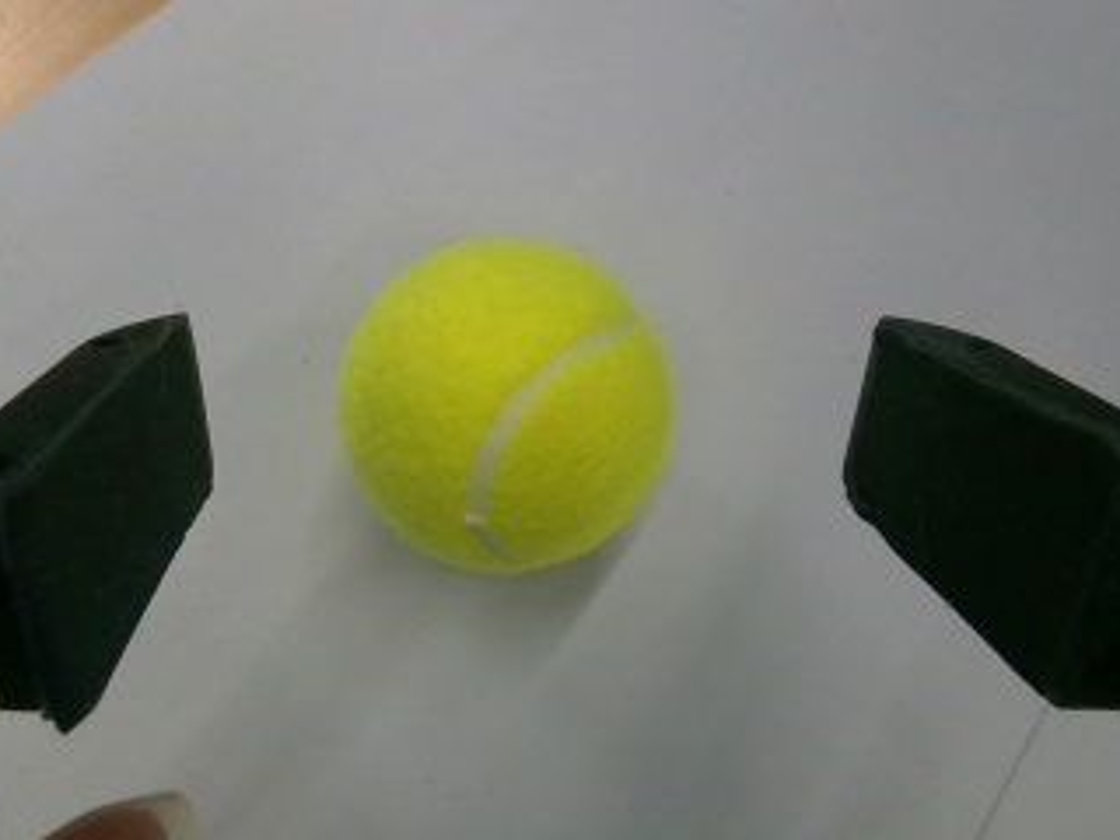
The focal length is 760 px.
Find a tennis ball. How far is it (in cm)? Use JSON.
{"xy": [502, 372], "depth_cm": 12.5}
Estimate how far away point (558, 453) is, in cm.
12.8
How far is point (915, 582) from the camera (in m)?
0.186
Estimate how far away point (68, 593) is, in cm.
7.0
